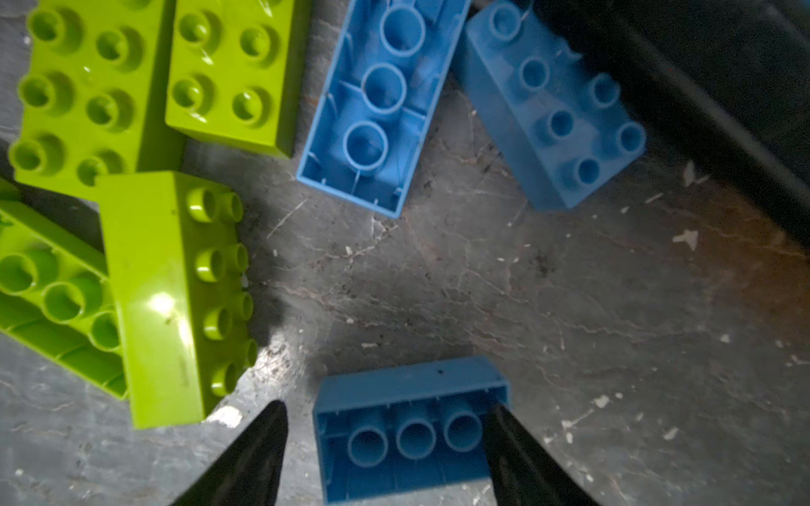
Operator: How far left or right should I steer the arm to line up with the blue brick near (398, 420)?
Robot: 0.5 centimeters right
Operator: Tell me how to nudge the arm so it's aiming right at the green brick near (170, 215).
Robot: 5.5 centimeters left and 6.3 centimeters up
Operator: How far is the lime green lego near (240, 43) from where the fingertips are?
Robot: 11.3 centimeters
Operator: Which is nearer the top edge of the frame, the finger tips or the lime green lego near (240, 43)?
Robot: the lime green lego near (240, 43)
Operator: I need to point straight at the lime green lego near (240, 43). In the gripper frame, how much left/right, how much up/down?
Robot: 3.9 centimeters left and 10.1 centimeters up
